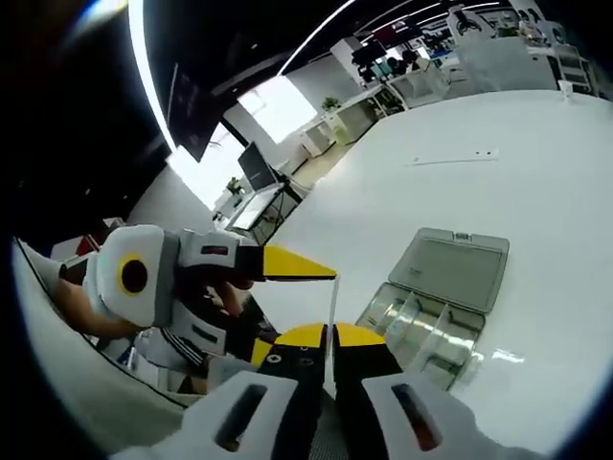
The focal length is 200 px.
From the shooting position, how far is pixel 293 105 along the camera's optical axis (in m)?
4.43

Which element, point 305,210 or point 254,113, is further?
point 254,113

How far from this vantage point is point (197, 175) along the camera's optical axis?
11.932 feet

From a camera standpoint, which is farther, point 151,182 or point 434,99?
point 151,182

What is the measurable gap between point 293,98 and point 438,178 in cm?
531.7

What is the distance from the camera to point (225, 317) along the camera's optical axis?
4.95 inches

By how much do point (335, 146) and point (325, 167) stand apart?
1.08 meters

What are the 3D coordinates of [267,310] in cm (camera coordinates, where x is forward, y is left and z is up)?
(50.6, 14.5, -20.9)

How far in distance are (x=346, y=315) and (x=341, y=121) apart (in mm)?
3958

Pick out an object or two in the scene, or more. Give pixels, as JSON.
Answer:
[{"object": "open clear box", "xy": [436, 298]}, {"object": "white table", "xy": [536, 172]}, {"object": "clear divider", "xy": [331, 306]}]

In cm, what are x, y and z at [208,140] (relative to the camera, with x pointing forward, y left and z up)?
(77.3, 53.3, 43.6)

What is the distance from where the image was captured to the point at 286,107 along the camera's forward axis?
14.357ft

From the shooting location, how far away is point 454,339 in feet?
0.63

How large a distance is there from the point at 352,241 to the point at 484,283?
1.054ft

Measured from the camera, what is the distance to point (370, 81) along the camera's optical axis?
3311mm

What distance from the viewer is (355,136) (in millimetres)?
3708

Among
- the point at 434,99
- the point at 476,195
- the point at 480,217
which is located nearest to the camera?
the point at 480,217

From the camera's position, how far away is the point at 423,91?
1.41 metres
